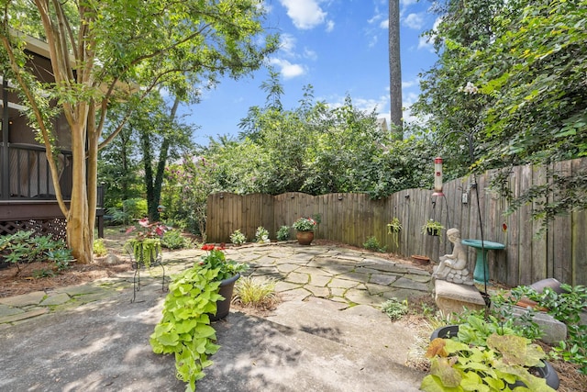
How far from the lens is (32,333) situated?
2098mm

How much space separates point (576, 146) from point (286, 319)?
99.2 inches

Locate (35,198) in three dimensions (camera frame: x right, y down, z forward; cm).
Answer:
(-461, 5, 471)

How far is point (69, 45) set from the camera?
243 inches

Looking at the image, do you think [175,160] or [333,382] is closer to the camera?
[333,382]

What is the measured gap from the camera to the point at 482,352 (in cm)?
131

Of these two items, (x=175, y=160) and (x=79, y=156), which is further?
(x=175, y=160)

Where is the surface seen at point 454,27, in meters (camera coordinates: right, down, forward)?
(3.59, -3.77, 5.89)

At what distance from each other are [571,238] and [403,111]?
18.6 feet

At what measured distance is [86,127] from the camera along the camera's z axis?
15.4ft

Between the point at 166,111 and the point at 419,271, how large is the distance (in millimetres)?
12240

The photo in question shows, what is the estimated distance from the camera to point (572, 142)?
1817 mm

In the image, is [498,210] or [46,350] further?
[498,210]

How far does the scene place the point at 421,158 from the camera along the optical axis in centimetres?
590

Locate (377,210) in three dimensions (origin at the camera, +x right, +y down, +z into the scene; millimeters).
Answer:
(1950, 341, 6125)

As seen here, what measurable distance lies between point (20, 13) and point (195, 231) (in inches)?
233

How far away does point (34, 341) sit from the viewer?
6.49ft

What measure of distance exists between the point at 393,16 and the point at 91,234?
9.59 m

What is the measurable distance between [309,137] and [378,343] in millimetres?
6698

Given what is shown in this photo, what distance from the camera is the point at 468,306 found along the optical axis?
233 centimetres

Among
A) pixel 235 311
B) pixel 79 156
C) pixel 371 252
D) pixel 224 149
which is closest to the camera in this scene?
pixel 235 311

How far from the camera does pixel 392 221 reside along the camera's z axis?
5.77 m

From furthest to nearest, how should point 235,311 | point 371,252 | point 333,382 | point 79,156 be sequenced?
1. point 371,252
2. point 79,156
3. point 235,311
4. point 333,382
